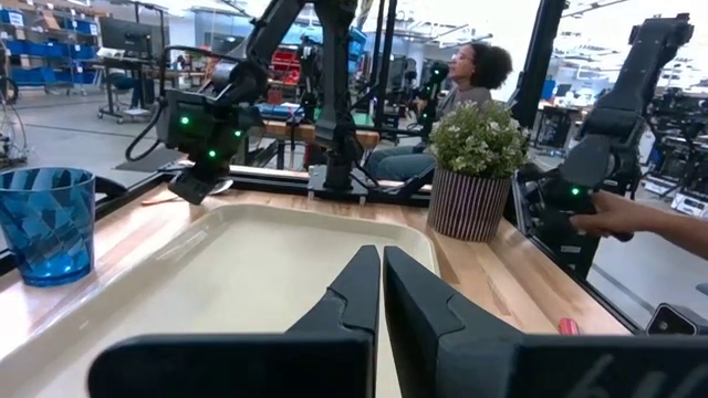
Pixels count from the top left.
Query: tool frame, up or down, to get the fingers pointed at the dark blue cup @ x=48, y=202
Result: You'd move down.
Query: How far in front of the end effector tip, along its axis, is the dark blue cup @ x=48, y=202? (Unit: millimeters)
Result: Approx. 235 mm.
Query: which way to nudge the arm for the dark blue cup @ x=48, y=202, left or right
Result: The answer is left.
